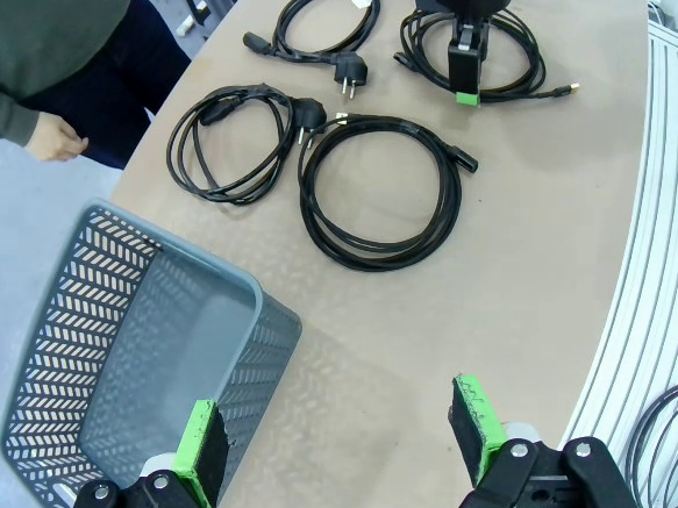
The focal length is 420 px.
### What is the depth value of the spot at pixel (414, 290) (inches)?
15.4

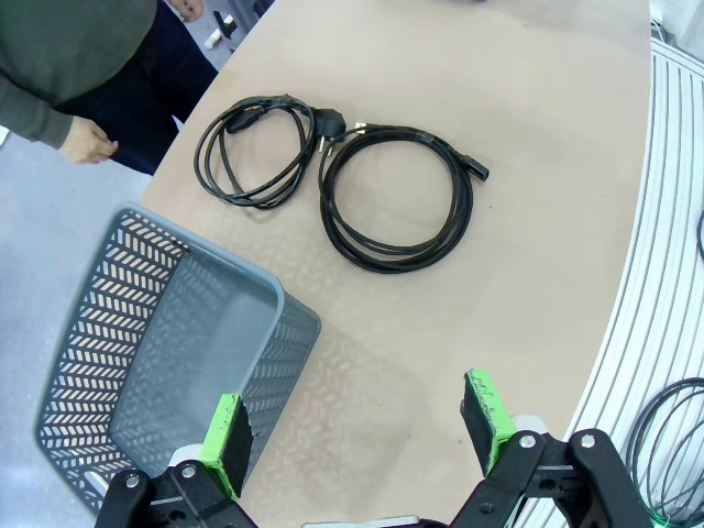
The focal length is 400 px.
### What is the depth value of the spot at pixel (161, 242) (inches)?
16.4

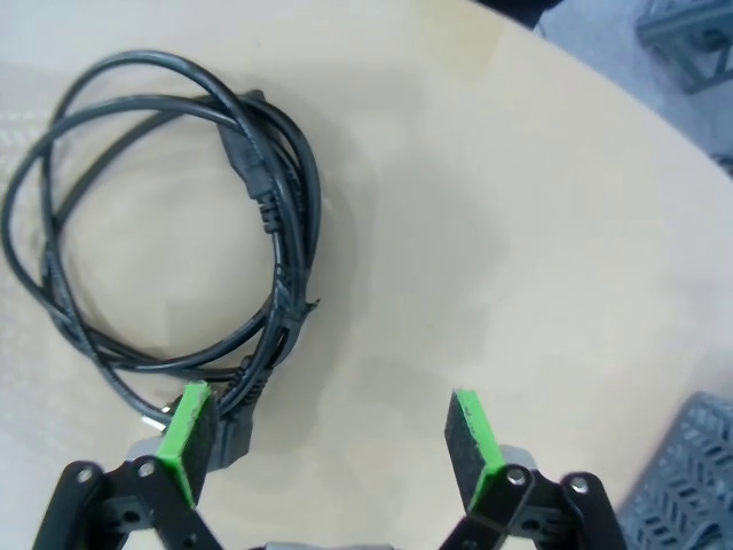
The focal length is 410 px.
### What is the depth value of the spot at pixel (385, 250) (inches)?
7.4

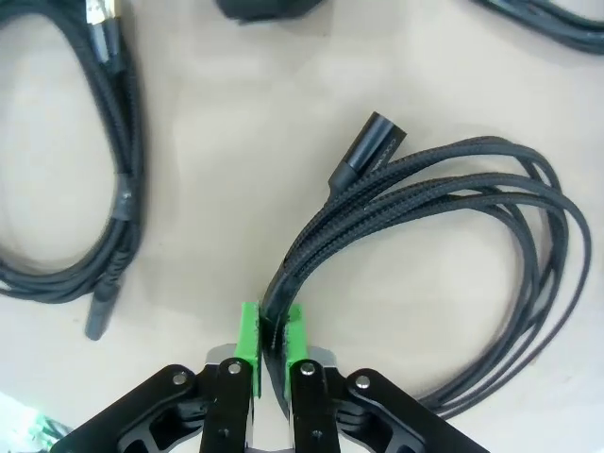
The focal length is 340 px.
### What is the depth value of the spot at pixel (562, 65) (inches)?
4.1

